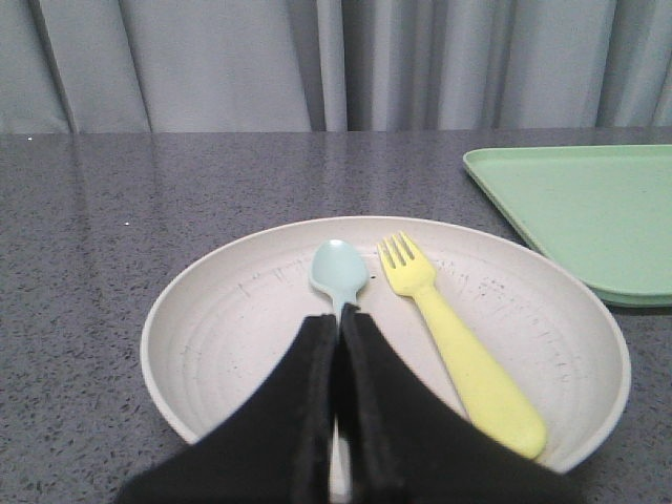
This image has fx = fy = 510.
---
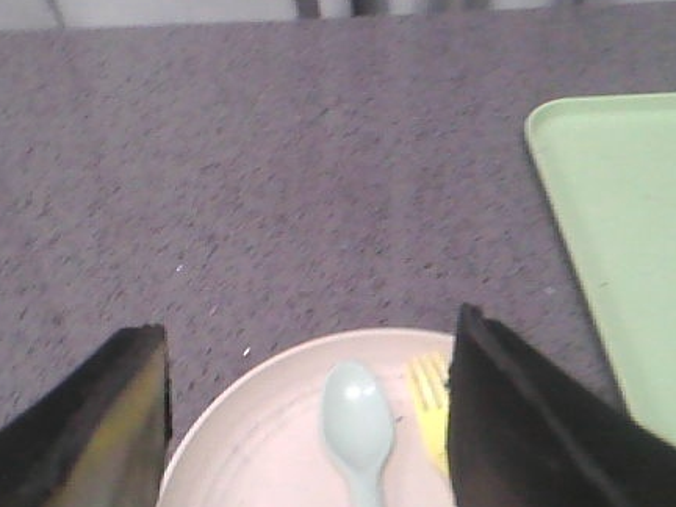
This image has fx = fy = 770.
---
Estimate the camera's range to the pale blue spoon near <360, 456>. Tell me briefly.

I'd say 0.344 meters.

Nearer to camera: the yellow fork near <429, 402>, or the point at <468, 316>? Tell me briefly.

The point at <468, 316>, I think.

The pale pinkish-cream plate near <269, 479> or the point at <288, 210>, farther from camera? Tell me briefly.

It's the point at <288, 210>.

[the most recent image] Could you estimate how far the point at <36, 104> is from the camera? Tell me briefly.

Roughly 0.534 meters from the viewpoint.

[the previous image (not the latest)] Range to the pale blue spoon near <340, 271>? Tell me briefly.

0.291 meters from the camera.

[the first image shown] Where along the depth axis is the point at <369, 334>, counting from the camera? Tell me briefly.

Its depth is about 0.109 meters.

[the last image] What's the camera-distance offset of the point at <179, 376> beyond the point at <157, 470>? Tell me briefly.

Approximately 0.271 meters.

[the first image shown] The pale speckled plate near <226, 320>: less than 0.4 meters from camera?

yep

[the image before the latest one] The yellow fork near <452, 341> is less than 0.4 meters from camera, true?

yep

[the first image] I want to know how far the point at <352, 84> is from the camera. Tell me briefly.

Approximately 0.630 meters.

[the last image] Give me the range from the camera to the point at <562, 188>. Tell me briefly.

It's roughly 0.456 meters from the lens.

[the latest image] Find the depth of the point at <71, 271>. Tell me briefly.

Close to 0.427 meters.

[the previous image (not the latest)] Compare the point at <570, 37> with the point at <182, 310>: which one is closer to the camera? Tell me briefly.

The point at <182, 310> is closest.

